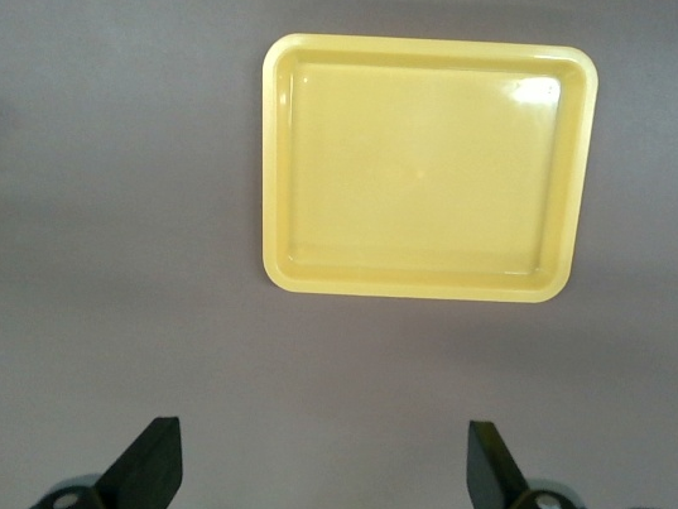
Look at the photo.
Guess how far the spot at pixel column 431, row 422 is from the lens. (in millimeters) Tell me briefly. Answer: I'd say 595 mm.
Guess how far the spot at pixel column 243, row 210 is from the lens. (in millimeters) Tell me briefly. Answer: I'd say 548 mm.
Guess how far the spot at pixel column 35, row 470 is from the lens. (in millimeters) Tell me briefly. Answer: I'd say 645 mm.
Guess how far the spot at pixel column 33, row 274 is from the lens. (in millimeters) Tell me briefly. Answer: I'd say 581 mm.
Guess how far the spot at pixel column 407, row 225 is from the lens. (in millimeters) Tell me briefly. Answer: I'd say 541 mm.
Guess how far the spot at pixel column 537, row 157 is from the lens. (in millimeters) Tell me briefly. Answer: I'd say 514 mm.
How far is the spot at pixel column 489, row 187 from me, looking through this camera in millimeters? Tell me briefly. Answer: 525 mm, roughly.
